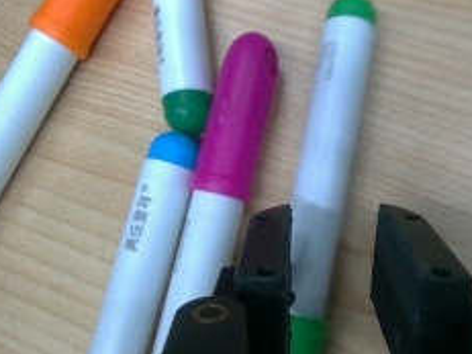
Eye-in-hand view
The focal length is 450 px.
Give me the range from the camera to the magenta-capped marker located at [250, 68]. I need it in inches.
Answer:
approximately 4.7 in
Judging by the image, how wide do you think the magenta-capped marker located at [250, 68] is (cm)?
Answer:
approximately 1.5 cm
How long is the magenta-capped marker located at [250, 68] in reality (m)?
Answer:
approximately 0.045 m
